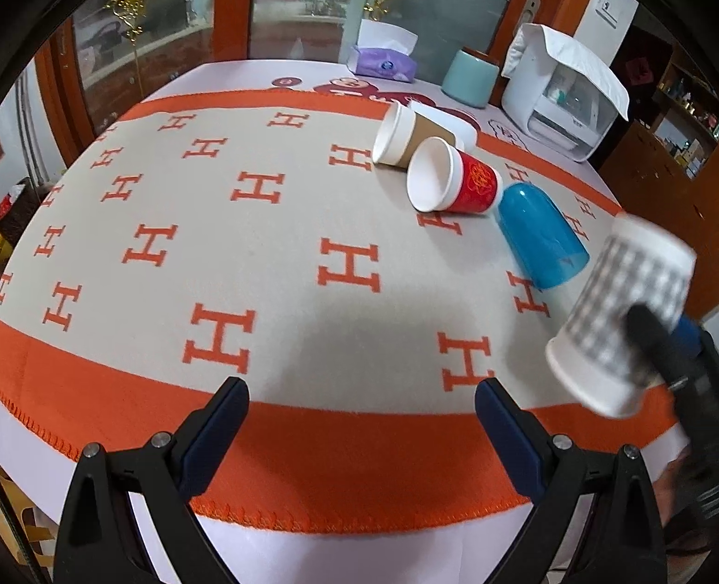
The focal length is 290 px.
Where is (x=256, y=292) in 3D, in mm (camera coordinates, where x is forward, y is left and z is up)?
(190, 72, 0)

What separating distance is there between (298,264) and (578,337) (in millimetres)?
187

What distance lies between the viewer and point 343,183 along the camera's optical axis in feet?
0.870

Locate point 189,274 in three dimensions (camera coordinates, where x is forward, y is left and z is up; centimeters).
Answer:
(18.6, 12.8, 1.4)

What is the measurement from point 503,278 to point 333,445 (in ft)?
0.670

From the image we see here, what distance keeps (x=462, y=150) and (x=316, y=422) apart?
0.287 metres

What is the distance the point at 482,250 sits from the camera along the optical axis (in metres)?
0.255

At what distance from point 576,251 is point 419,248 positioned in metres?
0.147

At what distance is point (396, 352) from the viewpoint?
0.613 feet

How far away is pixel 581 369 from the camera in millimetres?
102

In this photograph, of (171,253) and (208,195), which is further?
(208,195)

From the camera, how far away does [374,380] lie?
0.572 ft

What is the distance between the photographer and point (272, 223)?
224 mm

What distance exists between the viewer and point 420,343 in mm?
194

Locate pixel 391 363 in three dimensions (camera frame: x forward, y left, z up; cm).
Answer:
(18.2, -2.1, -4.7)

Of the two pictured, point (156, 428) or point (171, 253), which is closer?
point (156, 428)

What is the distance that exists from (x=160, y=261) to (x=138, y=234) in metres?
0.048

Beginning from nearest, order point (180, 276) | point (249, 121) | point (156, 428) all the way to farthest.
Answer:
point (156, 428), point (180, 276), point (249, 121)

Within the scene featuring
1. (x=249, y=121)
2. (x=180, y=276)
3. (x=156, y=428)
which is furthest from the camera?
(x=249, y=121)

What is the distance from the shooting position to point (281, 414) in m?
0.153

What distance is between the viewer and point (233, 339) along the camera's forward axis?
0.558ft

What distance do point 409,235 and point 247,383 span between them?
0.579 ft

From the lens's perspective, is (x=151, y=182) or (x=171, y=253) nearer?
(x=171, y=253)
